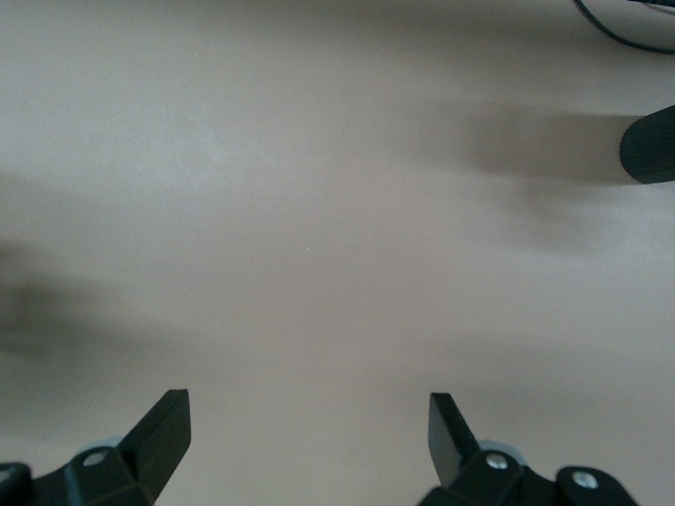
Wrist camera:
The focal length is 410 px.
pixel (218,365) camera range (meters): 0.609
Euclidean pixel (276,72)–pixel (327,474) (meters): 0.600
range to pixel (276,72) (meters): 0.578
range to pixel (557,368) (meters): 0.596
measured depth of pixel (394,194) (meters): 0.586
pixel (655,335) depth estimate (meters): 0.589
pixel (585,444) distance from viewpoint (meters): 0.601
